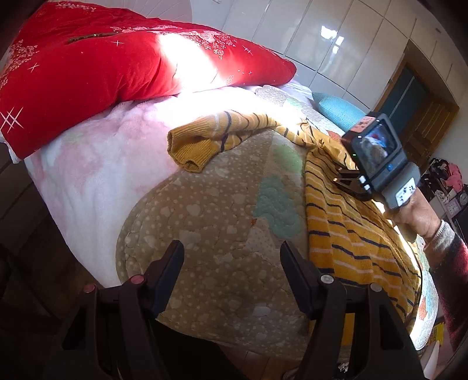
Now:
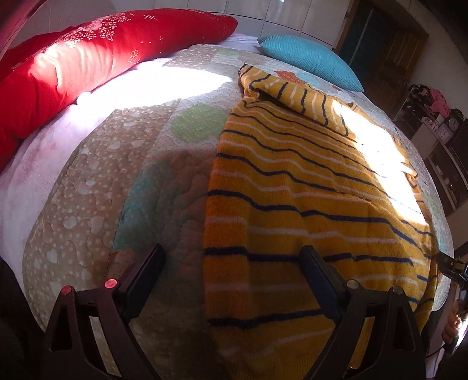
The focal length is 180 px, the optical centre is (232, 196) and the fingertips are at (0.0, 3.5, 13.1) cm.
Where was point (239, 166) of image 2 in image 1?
[320, 195]
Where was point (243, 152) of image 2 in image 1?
[320, 188]
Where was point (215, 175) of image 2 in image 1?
[310, 196]
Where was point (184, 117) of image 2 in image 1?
[279, 151]
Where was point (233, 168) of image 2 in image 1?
[318, 195]
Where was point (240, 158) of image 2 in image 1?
[319, 191]
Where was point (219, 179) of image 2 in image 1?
[312, 199]
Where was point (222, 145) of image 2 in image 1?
[309, 180]
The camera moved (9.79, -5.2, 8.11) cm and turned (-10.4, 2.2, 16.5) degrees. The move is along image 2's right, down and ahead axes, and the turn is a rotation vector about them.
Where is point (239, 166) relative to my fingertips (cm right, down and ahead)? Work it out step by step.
Match in image 1: (320, 195)
Lens distortion: too large to triangulate
Estimated depth ~ 15.1 cm
Right of the camera = (x - centre x) * depth / focal length = (239 - 232) * 15.1 / 180 = 0.6 cm
Down from the camera = (y - centre y) * depth / focal length = (166 - 196) * 15.1 / 180 = -2.5 cm
Offset = (right, down, depth) - fingertips = (0.6, -2.5, 15.1) - (0.0, 3.5, 13.1) = (0.6, -6.0, 2.0) cm
Between the fingers? no
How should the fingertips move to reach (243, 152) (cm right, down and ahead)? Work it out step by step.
Match in image 1: (320, 188)
Lens distortion: too large to triangulate
Estimated depth ~ 16.5 cm
Right of the camera = (x - centre x) * depth / focal length = (243 - 232) * 16.5 / 180 = 1.0 cm
Down from the camera = (y - centre y) * depth / focal length = (152 - 196) * 16.5 / 180 = -4.0 cm
Offset = (right, down, depth) - fingertips = (1.0, -4.0, 16.5) - (0.0, 3.5, 13.1) = (1.0, -7.5, 3.4) cm
Between the fingers? no
